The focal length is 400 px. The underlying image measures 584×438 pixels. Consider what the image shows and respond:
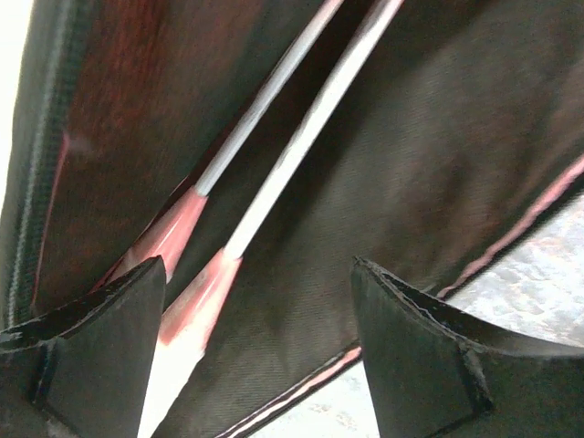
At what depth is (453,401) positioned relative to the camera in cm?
7.1

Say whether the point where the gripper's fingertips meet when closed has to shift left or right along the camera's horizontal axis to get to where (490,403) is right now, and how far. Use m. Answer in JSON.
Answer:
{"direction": "right", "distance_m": 0.043}

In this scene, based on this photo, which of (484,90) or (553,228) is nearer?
(484,90)

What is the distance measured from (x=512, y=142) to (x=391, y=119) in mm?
71

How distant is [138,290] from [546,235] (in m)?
0.242

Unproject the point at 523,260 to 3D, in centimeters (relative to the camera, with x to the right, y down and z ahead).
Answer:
(14.1, 2.5, 25.1)

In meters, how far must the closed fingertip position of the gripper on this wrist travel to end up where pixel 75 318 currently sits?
0.074

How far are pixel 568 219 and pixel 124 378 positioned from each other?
0.260 m

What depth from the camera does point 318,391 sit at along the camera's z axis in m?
0.259

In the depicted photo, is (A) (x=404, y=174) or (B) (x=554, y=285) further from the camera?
(B) (x=554, y=285)

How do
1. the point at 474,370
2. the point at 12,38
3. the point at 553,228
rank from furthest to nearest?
the point at 553,228
the point at 12,38
the point at 474,370

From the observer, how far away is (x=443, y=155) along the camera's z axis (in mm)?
227

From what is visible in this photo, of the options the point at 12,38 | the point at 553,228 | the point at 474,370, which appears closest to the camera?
the point at 474,370

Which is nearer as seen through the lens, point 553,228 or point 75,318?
point 75,318

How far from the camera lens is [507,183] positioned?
233mm

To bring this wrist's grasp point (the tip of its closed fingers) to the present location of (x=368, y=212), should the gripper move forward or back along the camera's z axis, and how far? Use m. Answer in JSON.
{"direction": "forward", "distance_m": 0.077}

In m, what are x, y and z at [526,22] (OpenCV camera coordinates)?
(0.123, -0.104, 0.218)

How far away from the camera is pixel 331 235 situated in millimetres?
224

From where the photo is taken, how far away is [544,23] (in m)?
0.219

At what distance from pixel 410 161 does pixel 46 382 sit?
20.3 centimetres

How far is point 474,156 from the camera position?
0.751 ft

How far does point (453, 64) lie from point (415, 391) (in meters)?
0.187

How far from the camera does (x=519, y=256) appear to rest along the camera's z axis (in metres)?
0.251

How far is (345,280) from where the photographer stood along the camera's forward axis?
229 millimetres

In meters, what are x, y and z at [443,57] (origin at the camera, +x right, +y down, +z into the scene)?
(0.080, -0.086, 0.216)

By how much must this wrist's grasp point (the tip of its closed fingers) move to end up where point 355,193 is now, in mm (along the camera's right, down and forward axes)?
(48, -31, 73)
